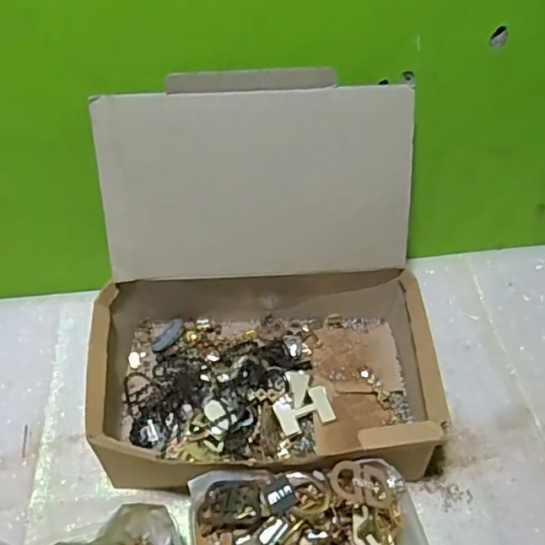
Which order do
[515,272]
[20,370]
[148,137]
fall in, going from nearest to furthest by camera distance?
[148,137], [20,370], [515,272]

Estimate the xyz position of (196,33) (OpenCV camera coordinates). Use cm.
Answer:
(-7.1, -22.4, 52.6)

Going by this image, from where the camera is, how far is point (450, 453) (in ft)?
1.906

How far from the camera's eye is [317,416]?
0.589 meters

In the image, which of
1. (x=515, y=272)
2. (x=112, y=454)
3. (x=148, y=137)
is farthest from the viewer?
(x=515, y=272)

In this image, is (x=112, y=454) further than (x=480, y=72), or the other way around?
(x=480, y=72)

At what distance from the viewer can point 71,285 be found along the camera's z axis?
68.7 cm

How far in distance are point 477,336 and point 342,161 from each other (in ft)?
0.917

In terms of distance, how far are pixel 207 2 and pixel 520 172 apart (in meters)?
0.406

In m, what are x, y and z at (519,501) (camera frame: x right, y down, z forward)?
(0.241, 0.224, 0.549)

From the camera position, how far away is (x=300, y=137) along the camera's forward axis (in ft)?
1.806

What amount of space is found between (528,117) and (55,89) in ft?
1.606

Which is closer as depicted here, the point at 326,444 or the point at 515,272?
the point at 326,444

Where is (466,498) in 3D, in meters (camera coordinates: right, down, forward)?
(0.190, 0.222, 0.553)

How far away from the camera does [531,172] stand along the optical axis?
0.669 m

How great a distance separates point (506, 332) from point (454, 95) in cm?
29.1

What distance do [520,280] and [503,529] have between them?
0.315m

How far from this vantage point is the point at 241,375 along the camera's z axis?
61.1 cm

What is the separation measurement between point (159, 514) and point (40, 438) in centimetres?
20.6

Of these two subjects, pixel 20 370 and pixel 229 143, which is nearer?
pixel 229 143

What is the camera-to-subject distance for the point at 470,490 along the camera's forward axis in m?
0.557

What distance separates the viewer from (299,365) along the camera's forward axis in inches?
25.23

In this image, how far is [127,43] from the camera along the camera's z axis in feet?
1.703
